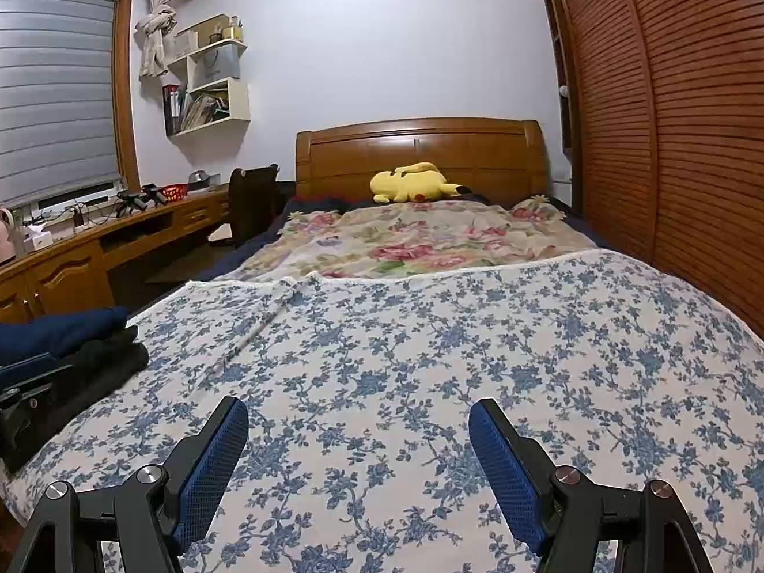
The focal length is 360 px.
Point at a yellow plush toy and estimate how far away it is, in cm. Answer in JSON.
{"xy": [420, 181], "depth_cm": 165.7}
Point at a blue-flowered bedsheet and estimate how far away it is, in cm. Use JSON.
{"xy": [359, 537], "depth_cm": 26.7}
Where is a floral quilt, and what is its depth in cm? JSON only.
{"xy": [452, 246], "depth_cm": 113.2}
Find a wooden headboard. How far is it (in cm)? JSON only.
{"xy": [497, 158], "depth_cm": 168.1}
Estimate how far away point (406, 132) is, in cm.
176.7
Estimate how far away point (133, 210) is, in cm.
149.8
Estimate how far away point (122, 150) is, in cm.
153.3
